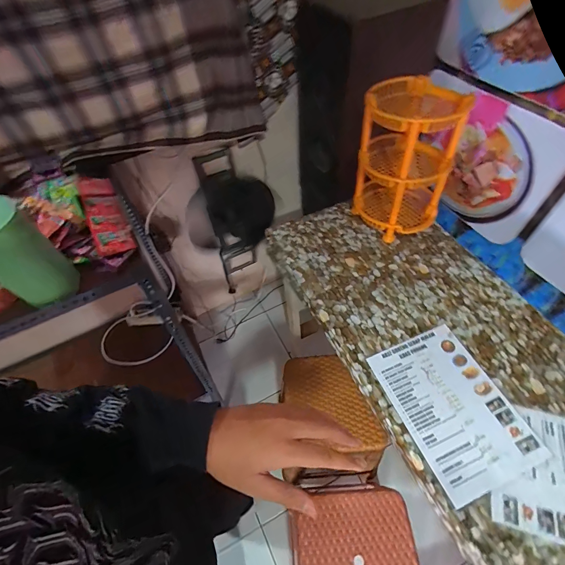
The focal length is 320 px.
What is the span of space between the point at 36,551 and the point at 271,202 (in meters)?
1.222

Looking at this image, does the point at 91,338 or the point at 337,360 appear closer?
the point at 337,360

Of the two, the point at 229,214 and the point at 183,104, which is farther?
the point at 229,214

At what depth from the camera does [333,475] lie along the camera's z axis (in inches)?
46.31

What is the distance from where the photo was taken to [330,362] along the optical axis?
3.425ft

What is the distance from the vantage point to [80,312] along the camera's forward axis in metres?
1.401

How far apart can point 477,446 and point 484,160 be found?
93.7 centimetres

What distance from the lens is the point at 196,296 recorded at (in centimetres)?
142.9

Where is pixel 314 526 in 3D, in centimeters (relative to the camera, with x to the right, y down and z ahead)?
(7.9, 60.5, 80.6)

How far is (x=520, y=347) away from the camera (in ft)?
2.343

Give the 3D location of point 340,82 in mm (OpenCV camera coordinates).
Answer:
(178, -618, 1004)

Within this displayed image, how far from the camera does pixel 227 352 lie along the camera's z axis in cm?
164.7

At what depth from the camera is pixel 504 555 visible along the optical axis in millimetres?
524

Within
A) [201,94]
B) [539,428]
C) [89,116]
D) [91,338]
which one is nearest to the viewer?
[539,428]

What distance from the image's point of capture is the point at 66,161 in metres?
0.837

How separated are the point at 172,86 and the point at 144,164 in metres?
0.303

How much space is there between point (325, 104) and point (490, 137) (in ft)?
1.821

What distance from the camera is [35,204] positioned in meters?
0.761

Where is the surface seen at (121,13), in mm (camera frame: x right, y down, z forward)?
(-356, -593, 716)

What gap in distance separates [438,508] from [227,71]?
1.090 meters

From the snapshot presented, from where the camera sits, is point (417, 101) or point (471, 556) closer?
point (471, 556)

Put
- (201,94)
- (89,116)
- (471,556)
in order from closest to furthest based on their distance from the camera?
1. (471,556)
2. (89,116)
3. (201,94)

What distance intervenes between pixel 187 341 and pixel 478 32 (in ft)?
4.845
